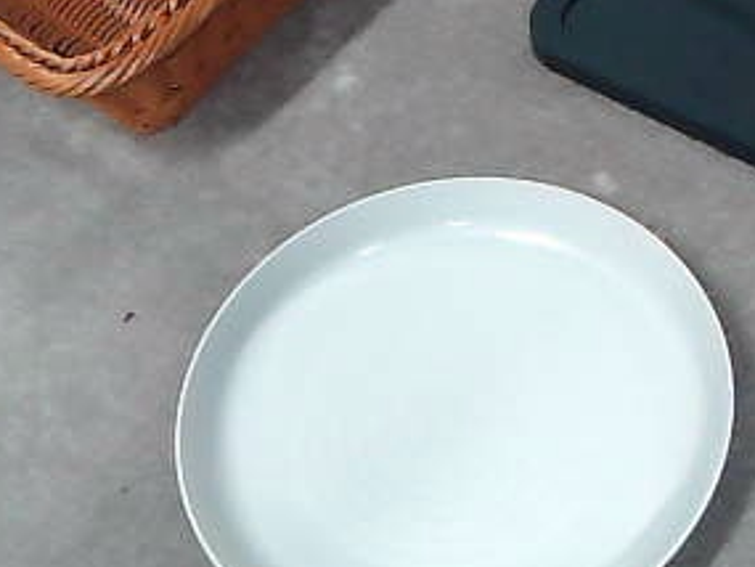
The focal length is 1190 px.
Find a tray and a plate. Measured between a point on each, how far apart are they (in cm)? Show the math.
Tray: pixel (703, 25), depth ≈ 46.2 cm
Plate: pixel (456, 419), depth ≈ 40.8 cm
Offset across the image ≈ 18.3 cm
Depth offset = 46.2 - 40.8 = 5.4 cm
Distance = √(offset across the image² + depth offset²) = √(18.3² + 5.4²) = 19.1 cm
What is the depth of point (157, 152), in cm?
51.1
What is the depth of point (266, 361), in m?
0.436
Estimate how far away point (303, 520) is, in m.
0.403
